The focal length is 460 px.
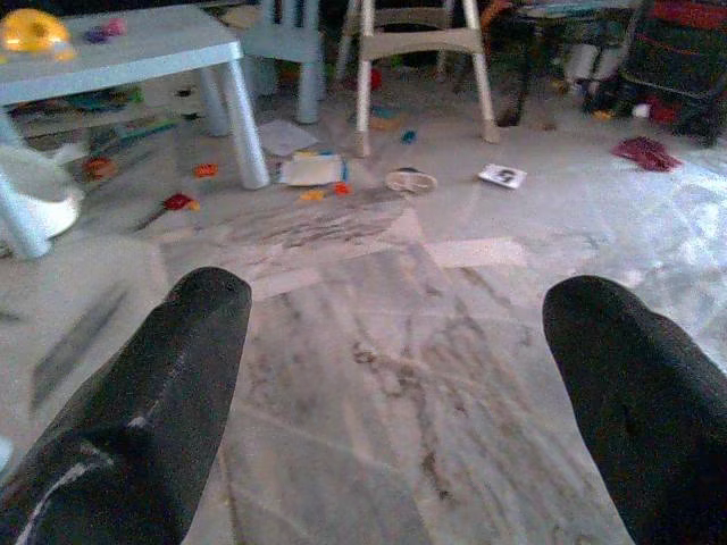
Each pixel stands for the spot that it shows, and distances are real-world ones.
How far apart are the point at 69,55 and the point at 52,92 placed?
0.455 feet

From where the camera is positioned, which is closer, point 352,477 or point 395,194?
point 352,477

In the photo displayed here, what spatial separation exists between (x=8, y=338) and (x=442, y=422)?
37.69 inches

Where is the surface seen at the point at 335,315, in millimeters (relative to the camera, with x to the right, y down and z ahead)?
(-80, 101, 1093)

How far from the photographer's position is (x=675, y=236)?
136.9 centimetres

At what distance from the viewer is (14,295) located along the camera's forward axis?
1.117 metres

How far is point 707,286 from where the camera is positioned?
3.992 feet

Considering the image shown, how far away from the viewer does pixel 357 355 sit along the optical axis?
39.76 inches

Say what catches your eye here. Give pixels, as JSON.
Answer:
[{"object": "light blue table", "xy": [136, 45]}]

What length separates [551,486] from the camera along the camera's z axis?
0.822 m

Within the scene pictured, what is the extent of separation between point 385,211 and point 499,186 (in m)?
0.410

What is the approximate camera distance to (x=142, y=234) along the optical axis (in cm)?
129.2

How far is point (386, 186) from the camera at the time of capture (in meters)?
1.503

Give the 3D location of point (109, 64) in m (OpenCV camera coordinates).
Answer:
(-0.618, -0.493, 1.097)

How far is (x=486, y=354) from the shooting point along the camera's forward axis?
102.6 cm

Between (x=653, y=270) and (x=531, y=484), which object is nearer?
(x=531, y=484)

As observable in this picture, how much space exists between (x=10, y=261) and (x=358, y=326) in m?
0.932

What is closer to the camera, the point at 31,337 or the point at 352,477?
the point at 352,477
